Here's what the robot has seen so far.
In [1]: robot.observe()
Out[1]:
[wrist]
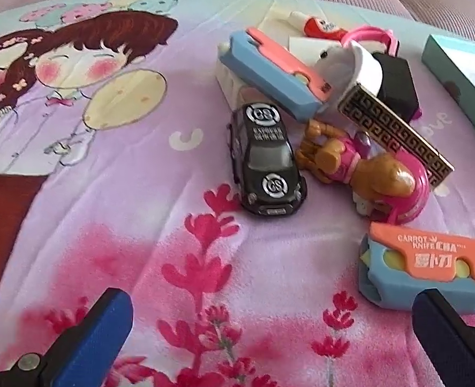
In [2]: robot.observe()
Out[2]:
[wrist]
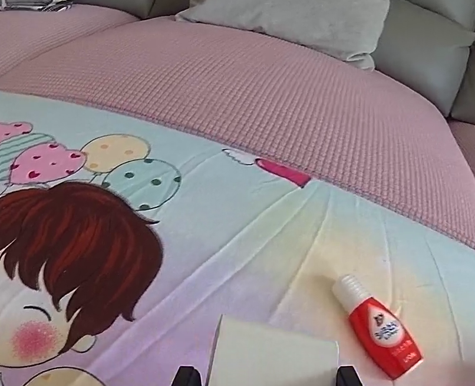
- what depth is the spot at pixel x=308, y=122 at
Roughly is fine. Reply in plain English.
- I'd estimate 415 millimetres.
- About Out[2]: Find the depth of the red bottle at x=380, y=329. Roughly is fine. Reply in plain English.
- Roughly 191 millimetres.
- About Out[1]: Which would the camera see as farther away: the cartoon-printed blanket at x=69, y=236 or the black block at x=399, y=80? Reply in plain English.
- The black block.
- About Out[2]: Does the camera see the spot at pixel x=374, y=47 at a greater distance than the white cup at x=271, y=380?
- Yep.
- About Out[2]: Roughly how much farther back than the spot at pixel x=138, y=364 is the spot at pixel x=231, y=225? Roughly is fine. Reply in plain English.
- Just about 88 millimetres.
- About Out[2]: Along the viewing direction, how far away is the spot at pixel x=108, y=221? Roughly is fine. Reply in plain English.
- Roughly 232 millimetres from the viewpoint.
